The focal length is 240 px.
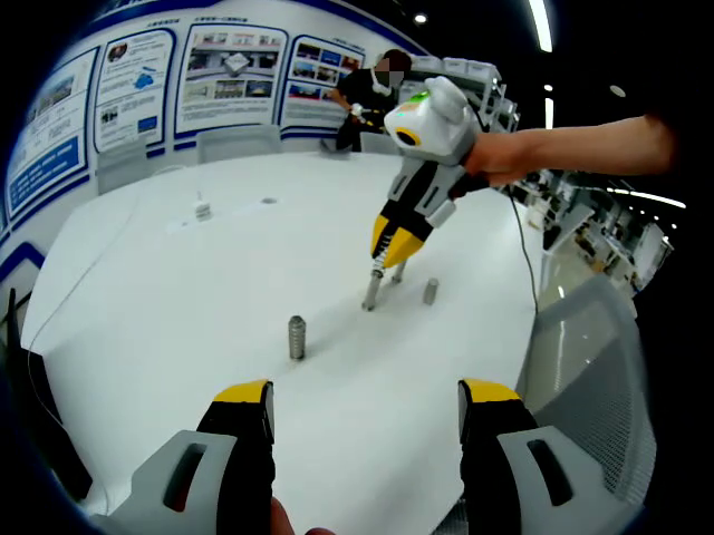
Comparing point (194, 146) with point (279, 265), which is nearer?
point (279, 265)

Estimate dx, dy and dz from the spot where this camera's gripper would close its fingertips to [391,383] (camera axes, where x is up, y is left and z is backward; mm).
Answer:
(-55, -26, -107)

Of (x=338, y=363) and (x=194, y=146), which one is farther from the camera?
(x=194, y=146)

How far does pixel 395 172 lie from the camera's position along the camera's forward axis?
1065mm

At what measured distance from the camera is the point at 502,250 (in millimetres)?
571

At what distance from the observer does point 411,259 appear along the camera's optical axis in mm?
426

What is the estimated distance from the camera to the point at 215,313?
0.243 metres

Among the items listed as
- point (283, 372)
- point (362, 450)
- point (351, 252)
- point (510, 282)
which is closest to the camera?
point (362, 450)

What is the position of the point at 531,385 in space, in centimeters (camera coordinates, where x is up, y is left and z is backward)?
(-16.5, -25.0, -25.3)

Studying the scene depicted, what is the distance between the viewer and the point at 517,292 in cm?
41.1

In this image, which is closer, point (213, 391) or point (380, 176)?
point (213, 391)

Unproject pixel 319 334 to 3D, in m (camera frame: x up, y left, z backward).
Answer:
(-0.069, 0.047, -0.257)

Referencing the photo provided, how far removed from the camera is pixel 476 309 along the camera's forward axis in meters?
0.344

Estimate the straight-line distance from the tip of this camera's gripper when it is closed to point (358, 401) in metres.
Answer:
0.107

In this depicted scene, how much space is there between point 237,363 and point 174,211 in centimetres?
44.7

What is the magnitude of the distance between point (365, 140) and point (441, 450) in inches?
64.88

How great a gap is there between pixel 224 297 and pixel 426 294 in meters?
0.281

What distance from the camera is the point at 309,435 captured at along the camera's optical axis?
0.542ft

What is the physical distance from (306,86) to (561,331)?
265.1 cm

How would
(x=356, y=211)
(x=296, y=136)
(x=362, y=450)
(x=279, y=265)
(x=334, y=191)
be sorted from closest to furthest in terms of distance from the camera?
1. (x=362, y=450)
2. (x=279, y=265)
3. (x=356, y=211)
4. (x=334, y=191)
5. (x=296, y=136)

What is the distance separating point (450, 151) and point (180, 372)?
34.0 cm

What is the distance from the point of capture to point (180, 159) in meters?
1.386

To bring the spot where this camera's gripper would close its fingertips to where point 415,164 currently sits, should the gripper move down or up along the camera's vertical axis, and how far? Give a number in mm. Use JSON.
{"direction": "up", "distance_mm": 180}

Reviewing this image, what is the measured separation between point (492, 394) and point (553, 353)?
0.317m

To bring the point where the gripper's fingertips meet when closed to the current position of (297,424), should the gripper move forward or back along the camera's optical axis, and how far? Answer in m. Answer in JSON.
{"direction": "forward", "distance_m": 0.056}

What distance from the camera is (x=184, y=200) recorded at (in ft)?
1.529

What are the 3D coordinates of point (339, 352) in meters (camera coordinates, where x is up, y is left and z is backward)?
(-0.085, 0.024, -0.243)
